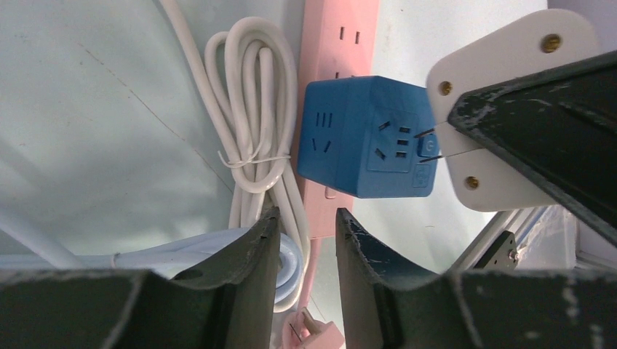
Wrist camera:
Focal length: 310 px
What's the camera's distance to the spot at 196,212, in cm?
19.8 cm
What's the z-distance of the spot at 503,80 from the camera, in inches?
4.4 in
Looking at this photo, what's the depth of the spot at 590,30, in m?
0.094 m
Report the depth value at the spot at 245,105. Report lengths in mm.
181 mm
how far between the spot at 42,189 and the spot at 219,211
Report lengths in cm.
9.2 cm
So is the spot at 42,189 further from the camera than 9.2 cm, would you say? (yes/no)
Yes
